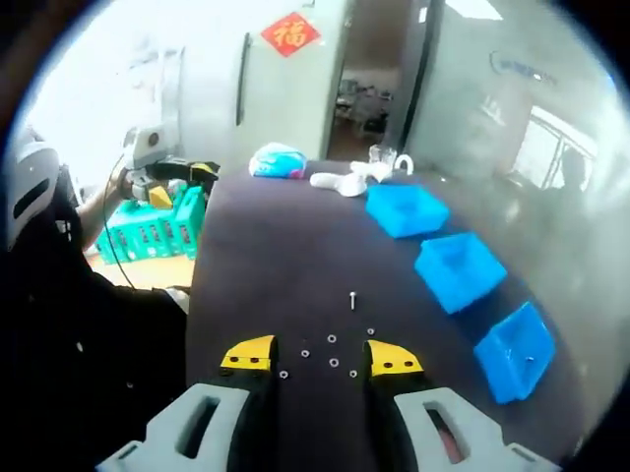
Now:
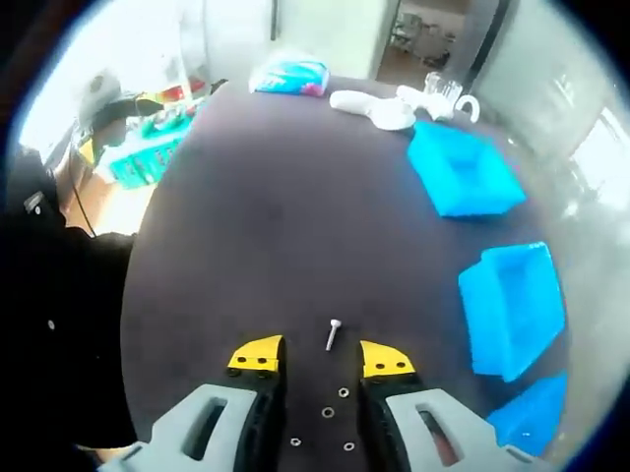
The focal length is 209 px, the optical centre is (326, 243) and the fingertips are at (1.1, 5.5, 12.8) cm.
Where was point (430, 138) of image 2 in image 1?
[379, 193]
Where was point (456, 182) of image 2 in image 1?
[400, 215]
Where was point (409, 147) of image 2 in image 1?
[367, 204]
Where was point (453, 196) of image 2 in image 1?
[399, 223]
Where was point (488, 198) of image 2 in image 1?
[424, 218]
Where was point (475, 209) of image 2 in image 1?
[418, 229]
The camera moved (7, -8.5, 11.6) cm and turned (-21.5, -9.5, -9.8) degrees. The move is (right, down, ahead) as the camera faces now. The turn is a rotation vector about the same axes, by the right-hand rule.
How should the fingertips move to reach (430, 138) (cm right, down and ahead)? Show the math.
In image 1: (379, 193)
Lens distortion: too large to triangulate
Depth ≈ 20.7 cm
Right of the camera ≈ 12.6 cm
Down from the camera ≈ -12.7 cm
Offset = (right, down, depth) - fingertips = (12.6, -12.7, 20.7) - (1.1, 5.5, 12.8) = (11.5, -18.2, 7.9) cm
Between the fingers? no
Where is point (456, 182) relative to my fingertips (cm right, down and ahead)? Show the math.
In image 1: (400, 215)
Lens distortion: too large to triangulate
Depth ≈ 18.3 cm
Right of the camera ≈ 13.6 cm
Down from the camera ≈ -6.4 cm
Offset = (right, down, depth) - fingertips = (13.6, -6.4, 18.3) - (1.1, 5.5, 12.8) = (12.5, -11.9, 5.5) cm
Between the fingers? no
